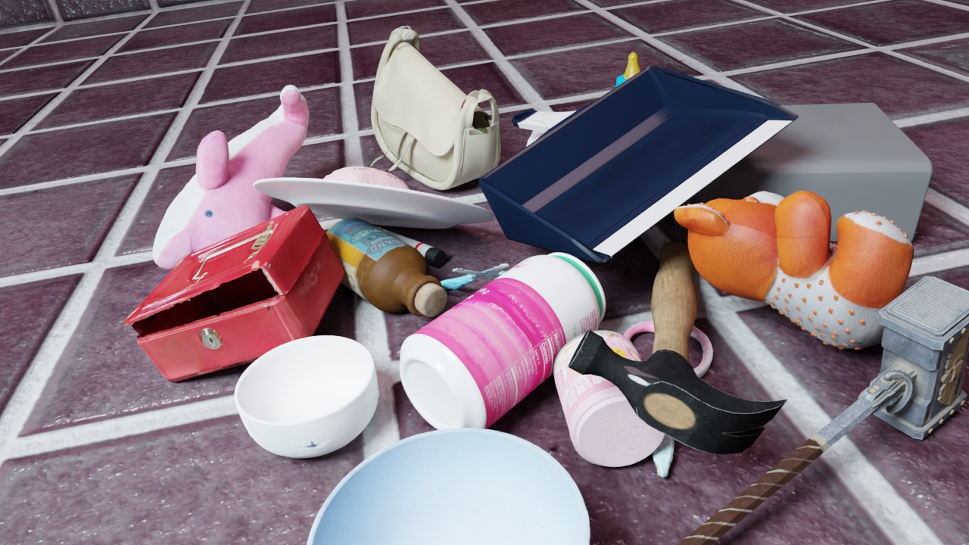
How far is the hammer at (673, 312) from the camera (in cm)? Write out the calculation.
Edges: (592, 332), (729, 454)
True size across the line of sight ≈ 14.4 cm
Size in the image = sqrt((729 - 592)^2 + (454 - 332)^2) = 183 px
Focal length ≈ 690 px
Depth = focal length * true size / size in the image = 690 * 14.4 / 183 = 54.3 cm
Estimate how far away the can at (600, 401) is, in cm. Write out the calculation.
Edges: (583, 334), (623, 466)
True size across the line of sight ≈ 9.8 cm
Size in the image = sqrt((623 - 583)^2 + (466 - 334)^2) = 138 px
Depth = focal length * true size / size in the image = 690 * 9.8 / 138 = 49.0 cm
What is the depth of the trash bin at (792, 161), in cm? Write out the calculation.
Edges: (690, 198), (913, 239)
True size across the line of sight ≈ 24.3 cm
Size in the image = sqrt((913 - 690)^2 + (239 - 198)^2) = 227 px
Depth = focal length * true size / size in the image = 690 * 24.3 / 227 = 73.9 cm
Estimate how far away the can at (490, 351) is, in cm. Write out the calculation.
Edges: (413, 405), (598, 280)
True size across the line of sight ≈ 17.6 cm
Size in the image = sqrt((598 - 413)^2 + (405 - 280)^2) = 223 px
Depth = focal length * true size / size in the image = 690 * 17.6 / 223 = 54.5 cm
